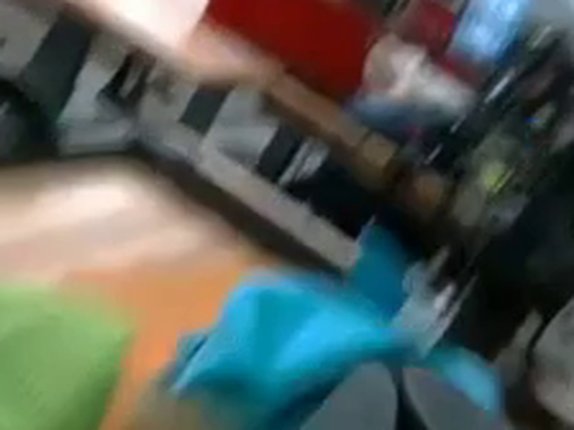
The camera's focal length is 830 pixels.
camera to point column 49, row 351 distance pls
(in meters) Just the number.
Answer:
0.204
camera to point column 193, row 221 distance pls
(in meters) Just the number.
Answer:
0.740
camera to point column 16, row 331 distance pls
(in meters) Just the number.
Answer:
0.209
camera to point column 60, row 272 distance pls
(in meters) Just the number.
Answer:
0.523
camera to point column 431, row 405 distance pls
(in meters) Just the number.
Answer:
0.088
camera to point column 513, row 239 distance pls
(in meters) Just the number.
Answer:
0.577
